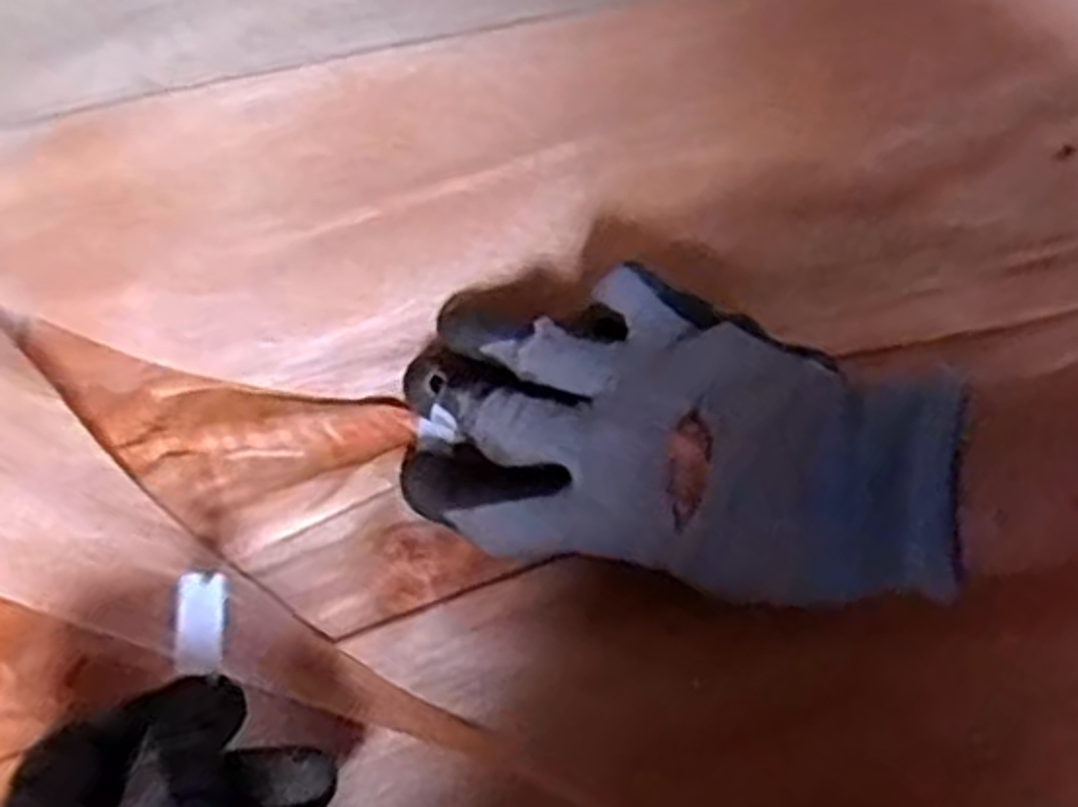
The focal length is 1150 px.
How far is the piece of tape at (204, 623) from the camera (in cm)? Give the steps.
Opposite edges: (202, 571), (199, 675)
Real span: about 3.2 cm
Span in the image = sqrt((202 - 199)^2 + (675 - 571)^2) = 104 px
Depth = focal length * real span / span in the image = 1150 * 3.2 / 104 = 35.4 cm
